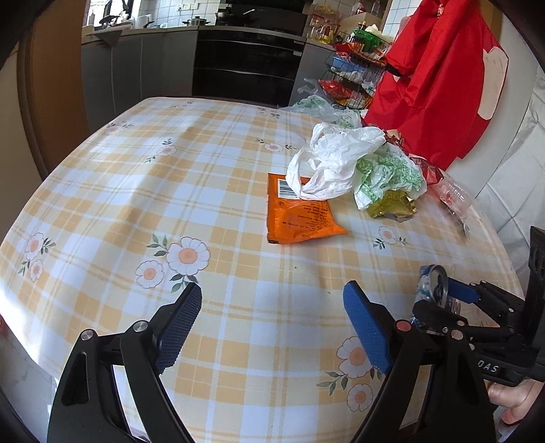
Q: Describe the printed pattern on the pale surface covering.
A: Flowers with leaves
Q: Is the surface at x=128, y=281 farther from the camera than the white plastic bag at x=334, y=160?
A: No
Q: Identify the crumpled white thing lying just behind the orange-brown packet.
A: It is a crumpled white plastic bag.
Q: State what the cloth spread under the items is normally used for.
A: It is normally used to cover and protect a table.
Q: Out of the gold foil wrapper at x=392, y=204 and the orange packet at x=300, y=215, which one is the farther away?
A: gold foil wrapper
